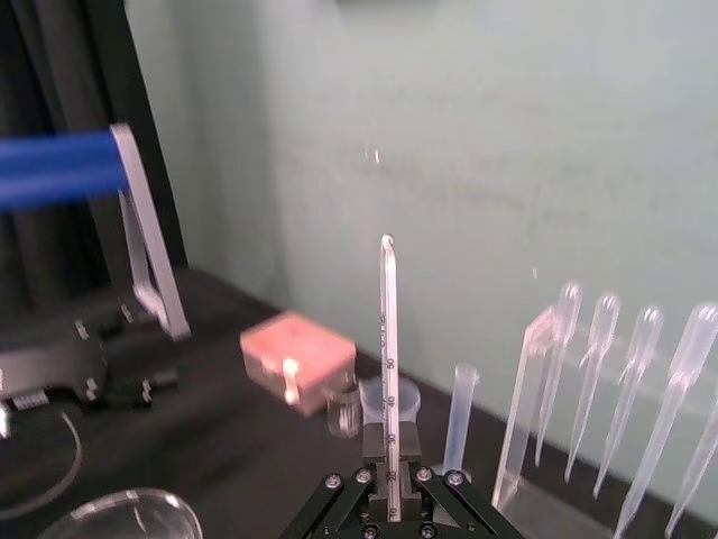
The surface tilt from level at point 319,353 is 0 degrees.
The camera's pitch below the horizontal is 26 degrees.
